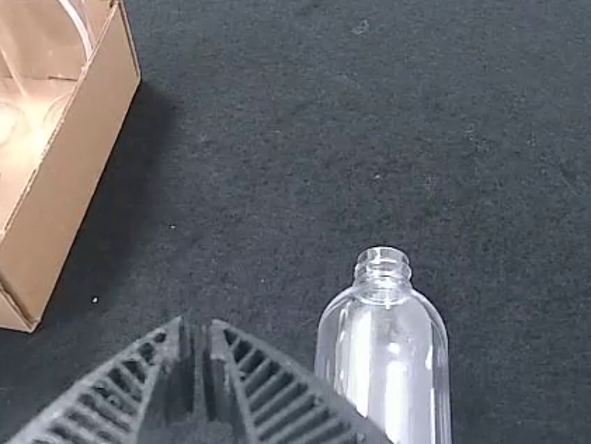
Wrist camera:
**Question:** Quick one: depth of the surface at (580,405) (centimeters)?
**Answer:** approximately 21.8 cm

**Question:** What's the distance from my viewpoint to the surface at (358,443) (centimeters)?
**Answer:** approximately 9.6 cm

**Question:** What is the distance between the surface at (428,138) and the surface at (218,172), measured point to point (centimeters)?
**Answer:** approximately 9.4 cm

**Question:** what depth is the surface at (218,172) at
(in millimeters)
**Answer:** approximately 280 mm

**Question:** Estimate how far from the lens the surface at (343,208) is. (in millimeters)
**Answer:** approximately 267 mm

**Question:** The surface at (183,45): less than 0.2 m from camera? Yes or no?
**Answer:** no

